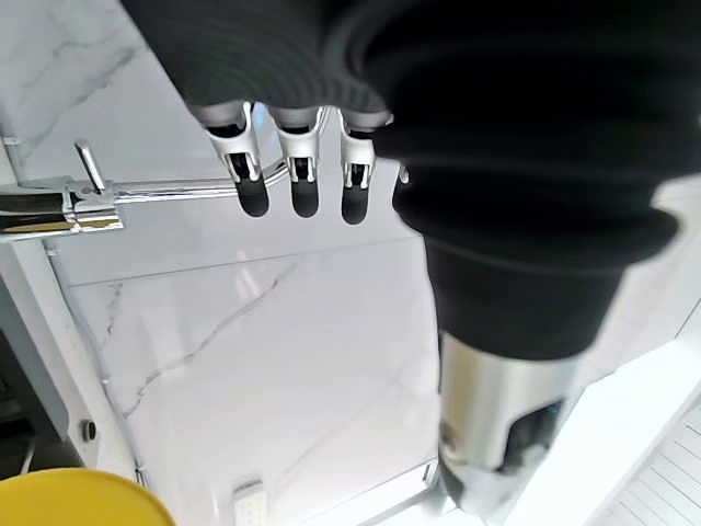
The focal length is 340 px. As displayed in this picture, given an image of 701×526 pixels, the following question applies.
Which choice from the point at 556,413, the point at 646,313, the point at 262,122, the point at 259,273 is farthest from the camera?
the point at 646,313

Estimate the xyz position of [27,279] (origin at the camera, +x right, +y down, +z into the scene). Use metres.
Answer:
(-0.328, -0.004, 0.341)

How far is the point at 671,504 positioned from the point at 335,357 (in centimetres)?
214.3

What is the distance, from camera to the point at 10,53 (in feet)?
1.009

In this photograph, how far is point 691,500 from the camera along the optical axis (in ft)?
5.267

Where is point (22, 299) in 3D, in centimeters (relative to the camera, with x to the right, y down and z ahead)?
(-30.3, 1.4, 30.9)

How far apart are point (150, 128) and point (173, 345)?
30.9cm

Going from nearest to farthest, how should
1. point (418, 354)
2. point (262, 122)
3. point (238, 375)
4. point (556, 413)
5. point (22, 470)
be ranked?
point (556, 413) → point (22, 470) → point (262, 122) → point (238, 375) → point (418, 354)

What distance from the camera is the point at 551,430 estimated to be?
63 mm

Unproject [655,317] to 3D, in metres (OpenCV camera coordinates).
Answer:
(1.198, 0.131, 1.340)

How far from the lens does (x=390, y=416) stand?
0.909m

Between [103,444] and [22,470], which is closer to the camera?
[22,470]

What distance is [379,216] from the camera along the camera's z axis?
22.94 inches

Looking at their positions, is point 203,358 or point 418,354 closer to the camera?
point 203,358

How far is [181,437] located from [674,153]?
2.420ft

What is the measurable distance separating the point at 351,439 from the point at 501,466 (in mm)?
889

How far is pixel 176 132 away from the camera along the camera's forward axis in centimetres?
39.9

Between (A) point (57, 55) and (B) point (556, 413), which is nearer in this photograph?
(B) point (556, 413)

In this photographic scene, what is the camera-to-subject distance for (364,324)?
2.281 feet

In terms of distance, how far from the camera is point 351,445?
0.885m

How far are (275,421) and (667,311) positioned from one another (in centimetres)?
158.6

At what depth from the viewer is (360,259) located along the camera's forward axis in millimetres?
609

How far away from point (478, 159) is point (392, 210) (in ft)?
1.817
